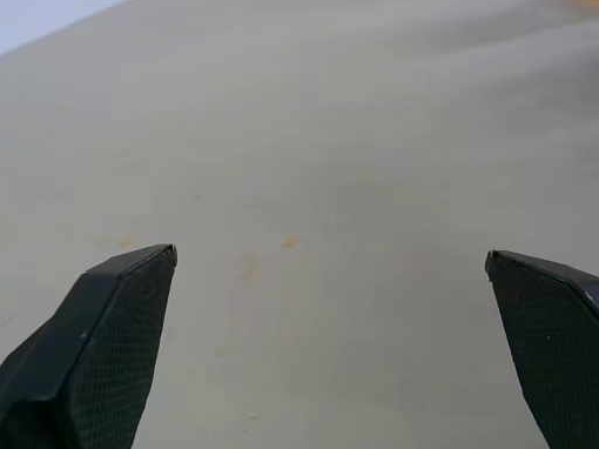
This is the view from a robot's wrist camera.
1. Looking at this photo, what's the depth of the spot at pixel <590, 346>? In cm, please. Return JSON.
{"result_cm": 6.7}
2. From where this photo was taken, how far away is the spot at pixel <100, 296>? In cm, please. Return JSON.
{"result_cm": 6.9}
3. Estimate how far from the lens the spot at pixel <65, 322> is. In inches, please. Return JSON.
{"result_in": 2.5}
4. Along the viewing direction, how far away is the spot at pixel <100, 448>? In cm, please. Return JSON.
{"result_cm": 6.4}
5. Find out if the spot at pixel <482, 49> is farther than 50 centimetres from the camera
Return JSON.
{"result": false}
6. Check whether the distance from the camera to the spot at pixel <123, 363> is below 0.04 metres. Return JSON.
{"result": false}
